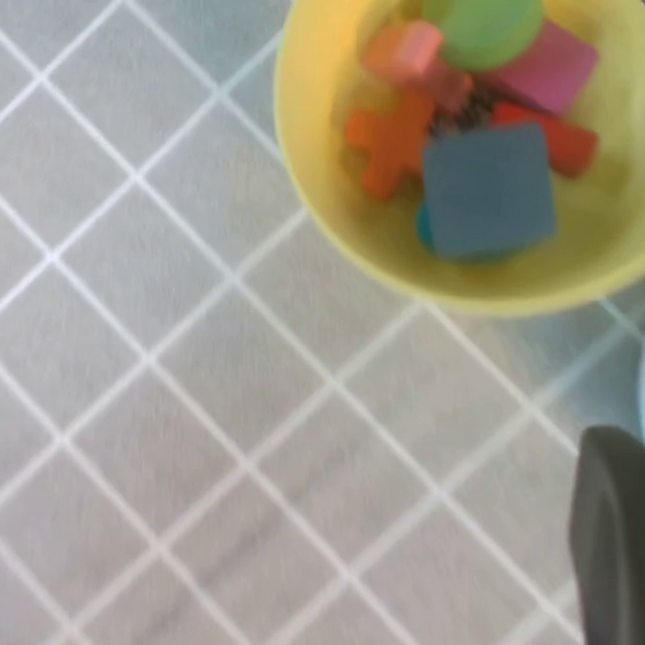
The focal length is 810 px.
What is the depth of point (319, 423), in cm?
25.8
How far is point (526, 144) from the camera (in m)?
0.225
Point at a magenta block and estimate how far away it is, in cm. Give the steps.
Pixel: (547, 77)
Edge pixels: (519, 100), (564, 28)
Span in pixels = √((564 − 519)² + (100 − 28)²) = 85 px
Actual span ≈ 2.4 cm
Depth = focal length × actual span ÷ span in pixels = 810 × 2.4 ÷ 85 = 22.9 cm
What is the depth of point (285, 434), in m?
0.259
